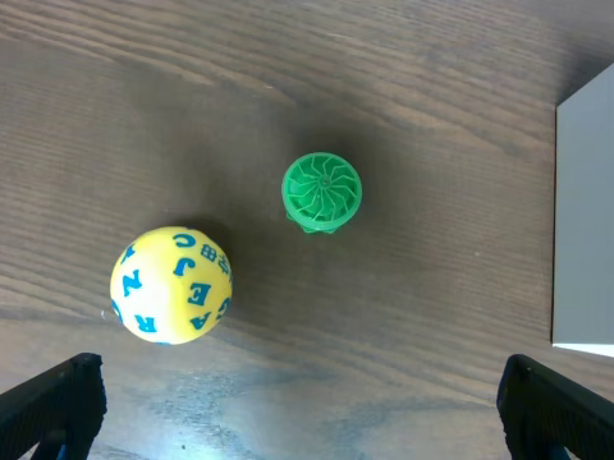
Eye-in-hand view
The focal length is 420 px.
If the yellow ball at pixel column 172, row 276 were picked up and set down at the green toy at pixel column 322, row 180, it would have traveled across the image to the right.
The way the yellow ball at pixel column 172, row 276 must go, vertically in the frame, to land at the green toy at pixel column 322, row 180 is up.
